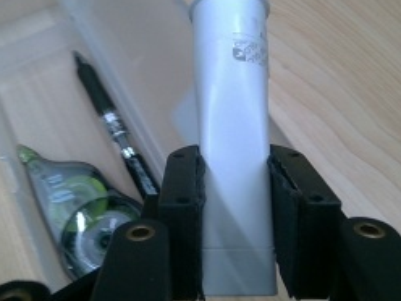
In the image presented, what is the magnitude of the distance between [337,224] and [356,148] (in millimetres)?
158

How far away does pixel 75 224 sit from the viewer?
18.0 centimetres

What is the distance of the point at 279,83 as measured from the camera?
232mm

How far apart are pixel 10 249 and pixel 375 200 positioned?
206 mm

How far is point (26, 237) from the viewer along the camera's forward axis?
192mm

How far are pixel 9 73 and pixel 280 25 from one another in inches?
7.48

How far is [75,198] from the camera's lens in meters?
0.19

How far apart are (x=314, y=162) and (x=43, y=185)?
6.13 inches

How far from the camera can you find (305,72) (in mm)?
236

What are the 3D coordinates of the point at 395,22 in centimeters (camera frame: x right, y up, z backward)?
(14.3, 9.5, -25.5)

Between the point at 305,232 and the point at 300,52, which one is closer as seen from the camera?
the point at 305,232

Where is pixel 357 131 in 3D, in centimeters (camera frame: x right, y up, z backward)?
(9.9, 1.2, -21.9)

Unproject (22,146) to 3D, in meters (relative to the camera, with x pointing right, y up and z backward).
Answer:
(-0.104, 0.002, -0.205)

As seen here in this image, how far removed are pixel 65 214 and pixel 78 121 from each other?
0.06 metres

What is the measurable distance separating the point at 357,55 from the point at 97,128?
183 millimetres

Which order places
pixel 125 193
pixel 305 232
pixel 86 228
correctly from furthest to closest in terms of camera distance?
pixel 125 193, pixel 86 228, pixel 305 232

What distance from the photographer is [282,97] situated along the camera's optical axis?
0.23 meters

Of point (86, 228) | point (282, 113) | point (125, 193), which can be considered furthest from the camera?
point (282, 113)

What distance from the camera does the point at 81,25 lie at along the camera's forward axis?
0.25 m

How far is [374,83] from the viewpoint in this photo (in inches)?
9.20

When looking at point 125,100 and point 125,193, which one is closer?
point 125,193

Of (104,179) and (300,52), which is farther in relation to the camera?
(300,52)

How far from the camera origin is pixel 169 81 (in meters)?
0.23
